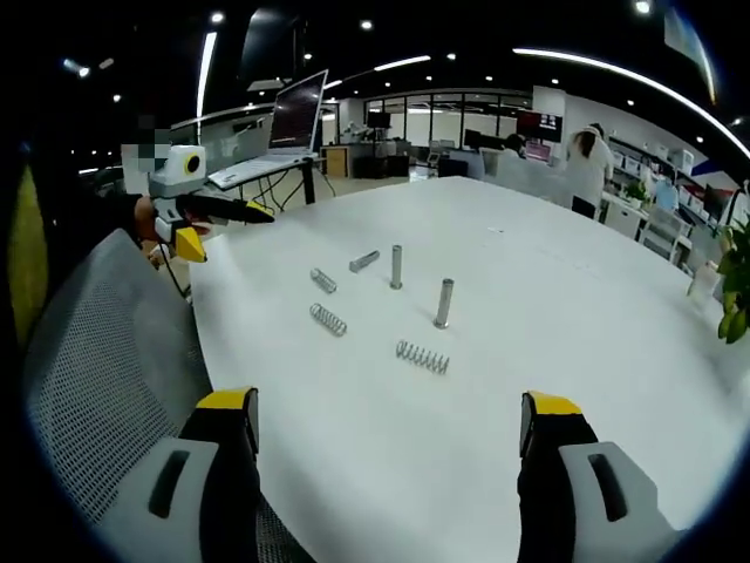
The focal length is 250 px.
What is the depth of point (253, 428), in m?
0.077
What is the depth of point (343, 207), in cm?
64.9
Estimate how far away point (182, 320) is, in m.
0.257
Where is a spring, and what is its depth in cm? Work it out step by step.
Pixel: (420, 357)
Opposite edges: (396, 347), (446, 367)
Apparent span = √((446 − 396)² + (367 − 347)²) = 54 px
True span ≈ 5.3 cm
Distance = focal length × true span / apparent span = 250 × 5.3 / 54 = 24.5 cm
